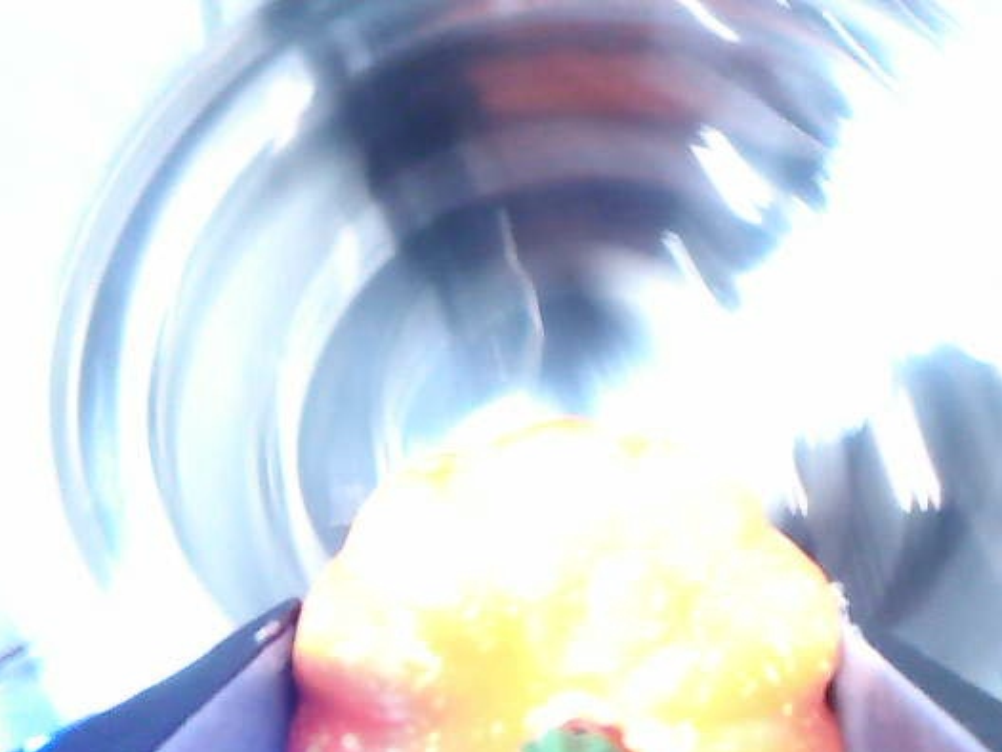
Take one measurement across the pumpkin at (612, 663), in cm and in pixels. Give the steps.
True span ≈ 7.4 cm
Endpoints: (294, 663), (836, 663)
Span in pixels = 836 − 294 = 542 px
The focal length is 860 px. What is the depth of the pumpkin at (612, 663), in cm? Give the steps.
Depth = focal length × true span ÷ span in pixels = 860 × 7.4 ÷ 542 = 11.7 cm
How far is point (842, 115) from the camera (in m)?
0.22
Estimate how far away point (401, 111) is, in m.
0.23
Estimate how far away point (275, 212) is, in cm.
23.9
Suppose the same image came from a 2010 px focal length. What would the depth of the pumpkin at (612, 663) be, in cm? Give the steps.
Depth = focal length × true span ÷ span in pixels = 2010 × 7.4 ÷ 542 = 27.4 cm
